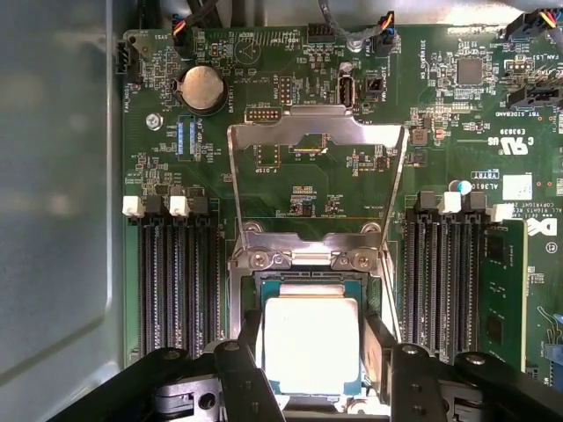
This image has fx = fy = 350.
Prompt: What gripper opening do I need for the chip at (470, 68) in metres? Number only.
Response: 0.011

Prompt: what is distance of the chip at (470, 68) to the camera
In metres, please. Number only.
Response: 0.157

